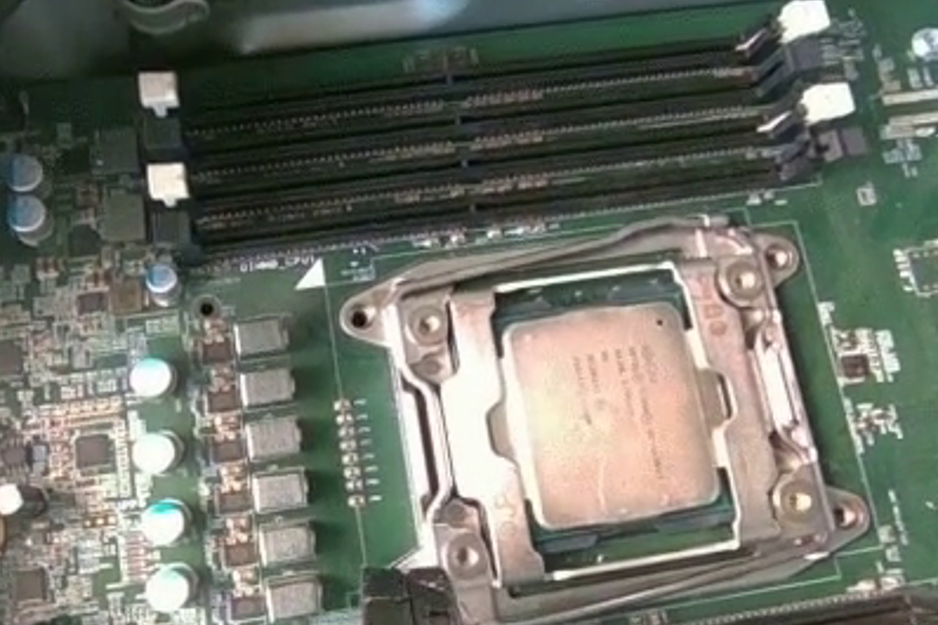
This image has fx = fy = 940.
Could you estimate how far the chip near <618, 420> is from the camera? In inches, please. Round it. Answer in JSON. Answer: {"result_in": 7}
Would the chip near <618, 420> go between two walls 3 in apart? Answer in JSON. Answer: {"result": true}
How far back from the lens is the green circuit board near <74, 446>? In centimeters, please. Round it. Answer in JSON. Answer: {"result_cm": 19}
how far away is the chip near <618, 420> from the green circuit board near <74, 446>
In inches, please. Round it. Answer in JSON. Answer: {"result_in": 4}
